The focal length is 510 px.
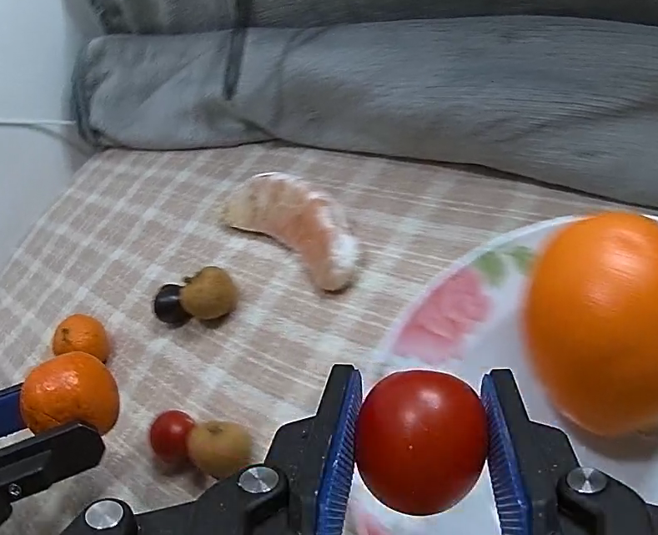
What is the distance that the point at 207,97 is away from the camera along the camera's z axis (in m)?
0.371

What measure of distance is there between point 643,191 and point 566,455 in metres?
0.185

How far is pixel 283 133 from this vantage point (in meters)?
0.345

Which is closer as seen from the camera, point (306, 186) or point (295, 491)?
point (295, 491)

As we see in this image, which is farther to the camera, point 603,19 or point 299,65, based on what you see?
point 299,65

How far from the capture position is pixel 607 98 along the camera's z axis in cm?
21.4

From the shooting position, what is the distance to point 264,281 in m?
0.283

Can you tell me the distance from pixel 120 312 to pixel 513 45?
280 mm

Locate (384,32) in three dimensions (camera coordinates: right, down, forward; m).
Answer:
(0.029, -0.137, 0.277)

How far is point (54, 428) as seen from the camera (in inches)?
6.20

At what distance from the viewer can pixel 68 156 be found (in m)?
0.484

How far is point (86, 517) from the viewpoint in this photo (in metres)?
0.071

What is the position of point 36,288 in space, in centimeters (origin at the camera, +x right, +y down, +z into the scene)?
(-24.1, 1.8, 37.0)

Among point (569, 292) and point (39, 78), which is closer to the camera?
point (569, 292)

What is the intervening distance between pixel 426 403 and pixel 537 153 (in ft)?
0.605

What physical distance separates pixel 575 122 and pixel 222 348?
21.3cm

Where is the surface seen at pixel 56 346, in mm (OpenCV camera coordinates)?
(-165, 47, 274)

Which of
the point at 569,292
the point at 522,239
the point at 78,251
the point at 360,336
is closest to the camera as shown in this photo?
the point at 569,292

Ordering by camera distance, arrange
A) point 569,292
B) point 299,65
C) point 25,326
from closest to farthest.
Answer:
point 569,292
point 299,65
point 25,326

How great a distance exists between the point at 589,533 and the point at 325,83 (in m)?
0.283

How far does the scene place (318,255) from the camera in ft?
0.856

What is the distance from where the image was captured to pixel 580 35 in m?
0.214

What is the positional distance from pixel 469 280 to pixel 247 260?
14.5cm
